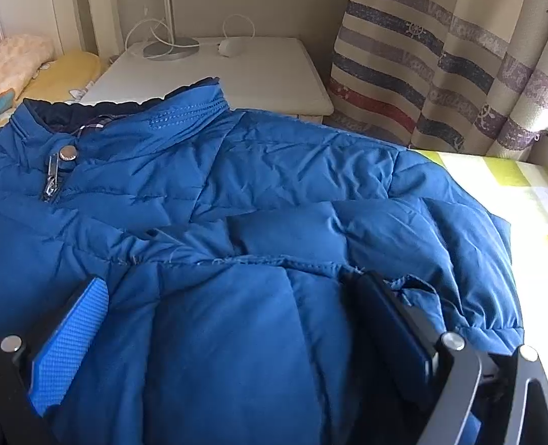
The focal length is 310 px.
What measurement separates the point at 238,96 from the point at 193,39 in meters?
0.325

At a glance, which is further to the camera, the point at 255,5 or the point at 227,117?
the point at 255,5

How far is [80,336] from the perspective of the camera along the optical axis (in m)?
0.079

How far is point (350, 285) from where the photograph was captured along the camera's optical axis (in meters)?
0.111

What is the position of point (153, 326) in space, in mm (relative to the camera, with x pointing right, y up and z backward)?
(-39, -36, -96)

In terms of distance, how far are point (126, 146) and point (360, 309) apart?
15.0cm

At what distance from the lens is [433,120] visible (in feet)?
1.476

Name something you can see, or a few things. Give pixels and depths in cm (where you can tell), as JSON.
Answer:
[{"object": "blue jacket", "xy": [181, 214], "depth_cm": 14.6}, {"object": "nightstand", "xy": [233, 72], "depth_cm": 61.8}, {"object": "collar", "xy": [132, 112]}]

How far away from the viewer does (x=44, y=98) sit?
535 millimetres

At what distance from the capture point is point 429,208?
14.4 centimetres

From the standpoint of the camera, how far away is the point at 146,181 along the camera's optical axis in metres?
0.154

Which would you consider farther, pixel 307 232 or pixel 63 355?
pixel 307 232

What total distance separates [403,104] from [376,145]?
1.547 ft

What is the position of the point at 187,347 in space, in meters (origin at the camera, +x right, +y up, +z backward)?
(-0.025, -0.039, -0.088)

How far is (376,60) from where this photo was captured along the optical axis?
53.3 centimetres

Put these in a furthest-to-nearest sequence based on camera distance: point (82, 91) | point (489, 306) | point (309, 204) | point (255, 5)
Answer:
point (255, 5) > point (82, 91) > point (309, 204) > point (489, 306)

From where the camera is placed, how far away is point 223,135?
0.604 feet

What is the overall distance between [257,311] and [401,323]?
0.045m
